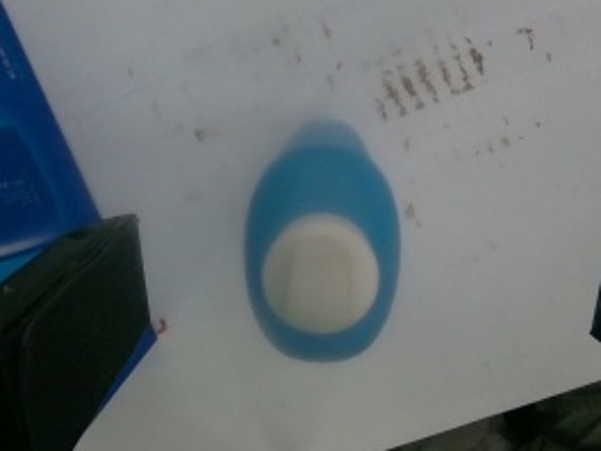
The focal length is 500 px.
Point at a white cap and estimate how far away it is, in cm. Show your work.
Location: (324, 258)
Edges: (319, 215), (319, 333)
Span in pixels = 333 - 215 = 118 px
True span ≈ 3.4 cm
Distance from the camera = focal length × true span / span in pixels = 500 × 3.4 / 118 = 14.4 cm
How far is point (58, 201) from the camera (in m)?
0.287
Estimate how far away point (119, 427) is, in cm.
36.1
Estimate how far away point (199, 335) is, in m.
0.346
